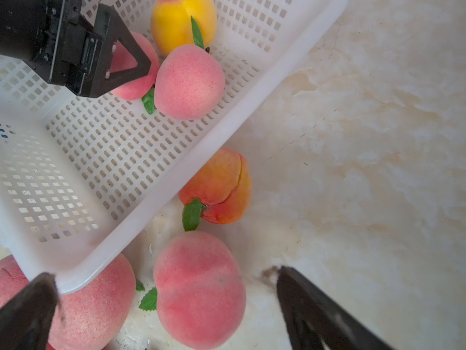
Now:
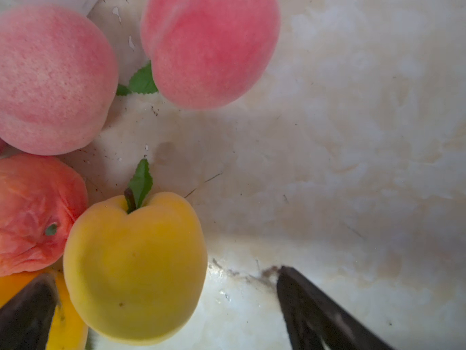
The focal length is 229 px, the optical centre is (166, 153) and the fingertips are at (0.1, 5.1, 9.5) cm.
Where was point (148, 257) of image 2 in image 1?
out of view
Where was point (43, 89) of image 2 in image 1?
[82, 334]
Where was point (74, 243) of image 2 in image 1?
out of view
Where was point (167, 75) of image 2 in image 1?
[163, 323]
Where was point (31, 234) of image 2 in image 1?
out of view
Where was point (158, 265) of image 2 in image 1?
out of view
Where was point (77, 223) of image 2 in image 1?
out of view
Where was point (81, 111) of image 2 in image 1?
[102, 342]
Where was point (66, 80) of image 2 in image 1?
[97, 327]
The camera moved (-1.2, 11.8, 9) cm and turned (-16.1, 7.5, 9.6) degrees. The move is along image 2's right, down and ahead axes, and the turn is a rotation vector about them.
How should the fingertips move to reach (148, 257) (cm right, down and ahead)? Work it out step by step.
Match in image 1: out of view, so can't triangulate
Estimated depth ≈ 11.0 cm
Right of the camera ≈ -0.8 cm
Down from the camera ≈ 4.7 cm
Offset = (right, down, depth) − fingertips = (-0.8, 4.7, 11.0) − (0.1, 5.1, 9.5) = (-0.9, -0.4, 1.5) cm
Between the fingers? maybe
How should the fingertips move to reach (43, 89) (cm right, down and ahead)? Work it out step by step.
Match in image 1: (82, 334)
Lens distortion: small, but non-square pixels can throw off triangulation
Estimated depth ≈ 11.1 cm
Right of the camera ≈ -6.0 cm
Down from the camera ≈ -2.9 cm
Offset = (right, down, depth) − fingertips = (-6.0, -2.9, 11.1) − (0.1, 5.1, 9.5) = (-6.1, -8.0, 1.6) cm
Between the fingers? no
